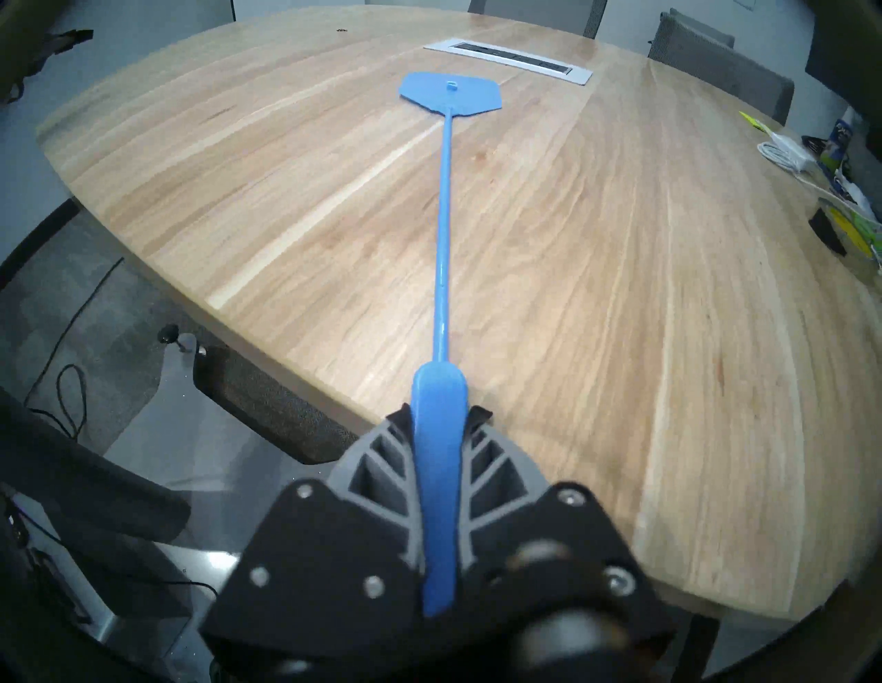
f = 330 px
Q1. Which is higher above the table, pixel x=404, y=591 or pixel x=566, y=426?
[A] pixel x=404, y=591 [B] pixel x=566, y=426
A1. [A] pixel x=404, y=591

